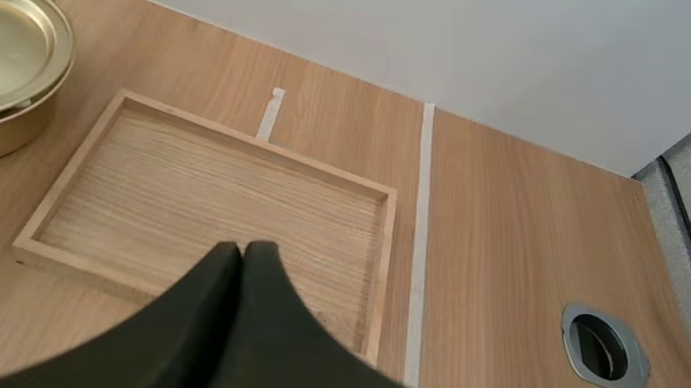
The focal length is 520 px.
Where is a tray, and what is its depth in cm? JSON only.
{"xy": [161, 184], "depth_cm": 42.2}
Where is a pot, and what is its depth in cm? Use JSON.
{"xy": [3, 74], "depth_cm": 37.2}
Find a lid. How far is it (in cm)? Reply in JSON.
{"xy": [19, 51], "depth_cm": 38.9}
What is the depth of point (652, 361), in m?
0.456
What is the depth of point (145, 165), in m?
0.429
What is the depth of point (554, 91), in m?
0.541
